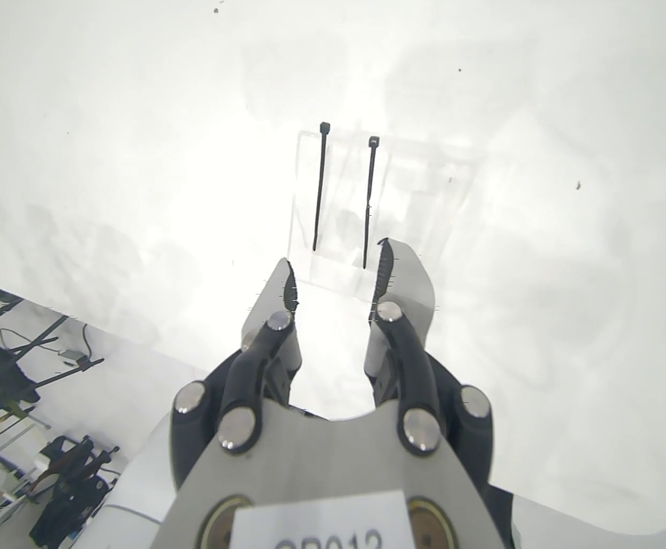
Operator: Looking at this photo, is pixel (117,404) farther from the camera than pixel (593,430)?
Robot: yes
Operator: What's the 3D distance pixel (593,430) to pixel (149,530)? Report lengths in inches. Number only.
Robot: 21.7
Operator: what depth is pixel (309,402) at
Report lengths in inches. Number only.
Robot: 11.3
